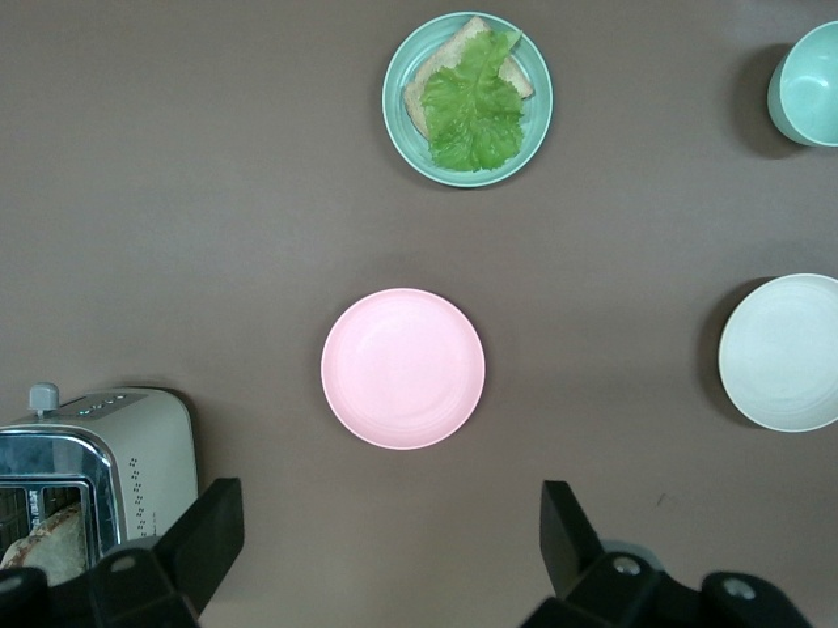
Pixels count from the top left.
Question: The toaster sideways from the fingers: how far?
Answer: The TCP must translate sideways to align with the toaster, by 28.7cm to the left.

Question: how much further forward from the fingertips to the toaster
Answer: The forward offset of the toaster from the gripper's fingertips along the gripper's axis is 30.4cm.

